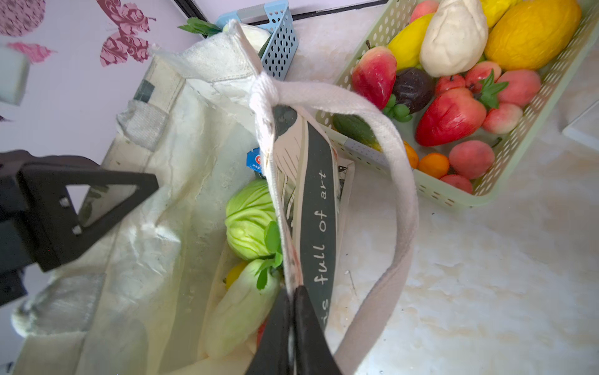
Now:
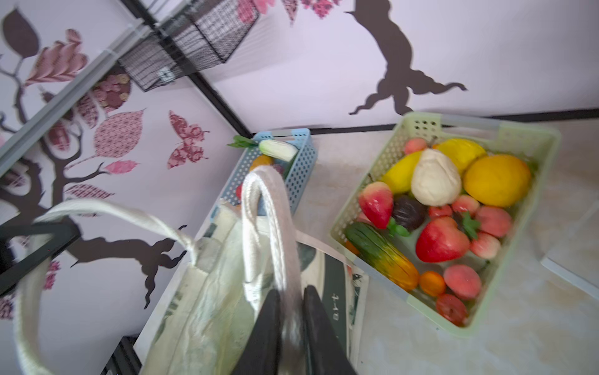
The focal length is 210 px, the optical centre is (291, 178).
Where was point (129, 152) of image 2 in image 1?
[33, 32]
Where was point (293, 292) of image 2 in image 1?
moved
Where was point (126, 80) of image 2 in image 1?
out of view
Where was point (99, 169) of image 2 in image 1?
out of view
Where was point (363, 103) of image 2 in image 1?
out of view
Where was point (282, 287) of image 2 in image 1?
moved
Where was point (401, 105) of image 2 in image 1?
out of view
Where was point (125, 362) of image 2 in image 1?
hidden
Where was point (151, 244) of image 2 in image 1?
[98, 162]
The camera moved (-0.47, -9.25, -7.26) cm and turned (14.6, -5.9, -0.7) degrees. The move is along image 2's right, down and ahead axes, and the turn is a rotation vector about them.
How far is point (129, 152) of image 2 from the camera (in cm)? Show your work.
Match in image 1: (33, 32)
Lens distortion: small, but non-square pixels can throw off triangulation
Depth: about 60.0 cm
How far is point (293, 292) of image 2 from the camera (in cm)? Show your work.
Match in image 1: it moved, so can't triangulate
Depth: about 8.9 cm
